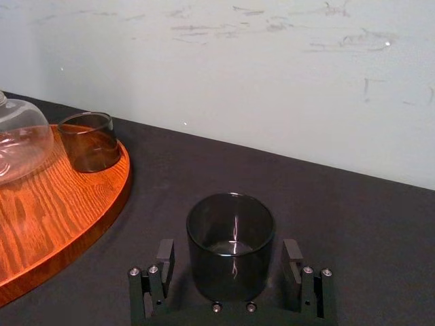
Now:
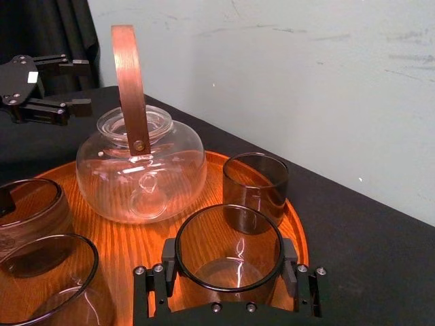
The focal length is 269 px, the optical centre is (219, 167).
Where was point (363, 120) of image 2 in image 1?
[172, 78]
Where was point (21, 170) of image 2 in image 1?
out of view
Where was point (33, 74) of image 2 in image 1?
out of view
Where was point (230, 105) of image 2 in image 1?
[81, 86]
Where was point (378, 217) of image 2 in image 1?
[193, 145]
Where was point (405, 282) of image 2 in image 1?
[198, 176]
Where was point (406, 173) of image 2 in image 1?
[206, 111]
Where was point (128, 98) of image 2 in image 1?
out of view
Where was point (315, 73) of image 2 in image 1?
[132, 47]
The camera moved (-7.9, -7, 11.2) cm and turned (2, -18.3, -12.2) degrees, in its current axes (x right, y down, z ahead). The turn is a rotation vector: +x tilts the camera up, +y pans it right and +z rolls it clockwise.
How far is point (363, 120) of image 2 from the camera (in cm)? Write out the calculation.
Same point in image 1: (172, 78)
Lens distortion: small
Without the rotation = (172, 78) rotated by (-2, 18.3, 12.2) degrees = (277, 89)
Parallax in x = 277 - 363 = -86 px
Pixels from centre = 277 - 219 = 58 px
Depth = (focal length × move right - pixels from centre × move ahead) / parallax = (269 × (-7.9) - 58 × 11.2) / (-86) = (-2125.1 - 649.6) / (-86) = -2774.7 / (-86) = 32.3 cm
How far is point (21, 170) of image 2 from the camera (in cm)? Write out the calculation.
Same point in image 1: out of view, so can't triangulate
Depth ≈ 39.4 cm
